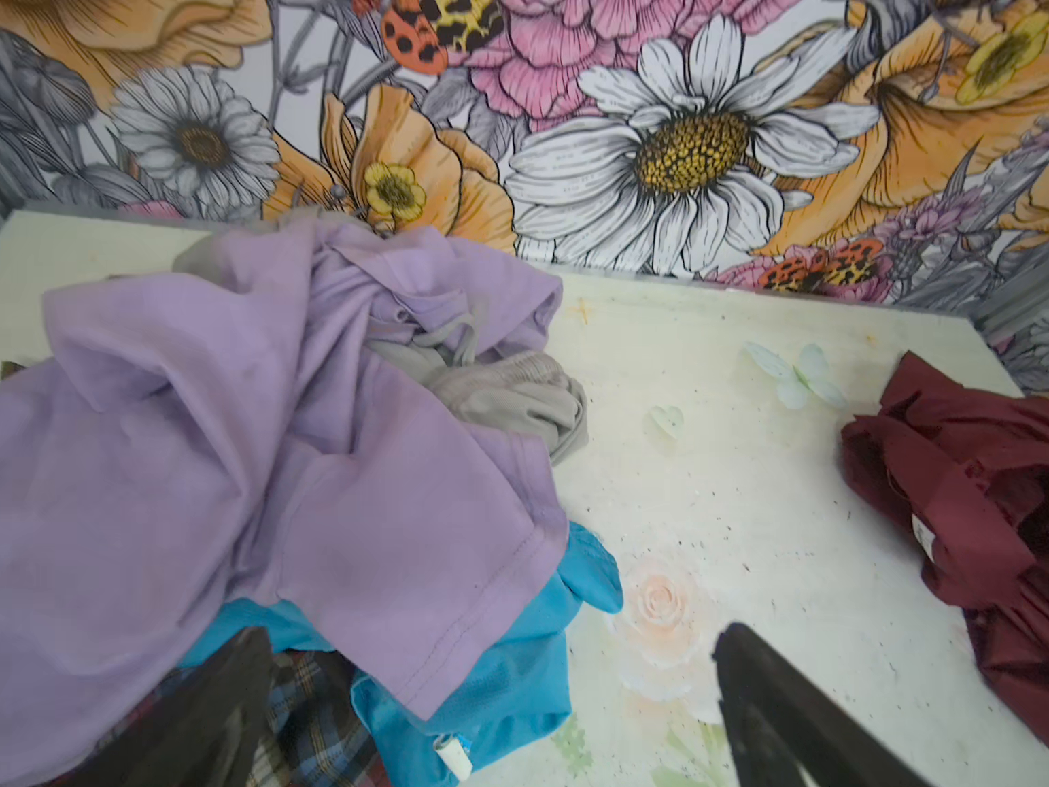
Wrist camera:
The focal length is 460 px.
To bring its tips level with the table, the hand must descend 233 millimeters.
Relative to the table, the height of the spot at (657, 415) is 0 millimeters.
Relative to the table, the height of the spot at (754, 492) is 0 millimeters.
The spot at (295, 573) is 107 millimeters above the table.
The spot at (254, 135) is 74 millimeters above the table.
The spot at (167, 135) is 61 millimeters above the table.
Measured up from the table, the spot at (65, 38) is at 124 millimeters.
